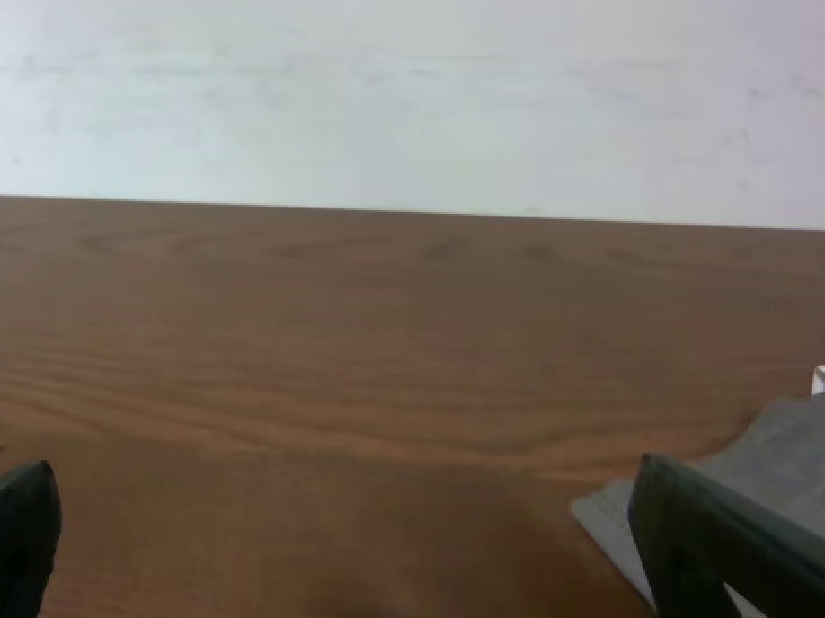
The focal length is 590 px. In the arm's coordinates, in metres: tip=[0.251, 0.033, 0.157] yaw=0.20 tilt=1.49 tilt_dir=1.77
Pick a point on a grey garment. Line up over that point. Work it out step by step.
Grey garment: pixel (795, 469)
Going straight down, the gripper lands: below the picture
Gap right in the picture ≈ 0.219 m
Gap up in the picture ≈ 0.143 m
Picture right, in the arm's axes = (cos(yaw), sin(yaw)) = (cos(0.20), sin(0.20)) = (0.980, 0.199)
Picture up, in the arm's axes = (-sin(yaw), cos(yaw)) = (-0.199, 0.980)
Move = gap right * picture right + gap up * picture up = 0.219 * (0.980, 0.199) + 0.143 * (-0.199, 0.980) = (0.186, 0.184) m
Target = tip + move = (0.251, 0.033) + (0.186, 0.184) = (0.437, 0.217) m
Length of the move = sqrt(0.186^2 + 0.184^2) = 0.262 m
Lined up to begin with (within 0.02 m)? 0.262 >= 0.02, so no
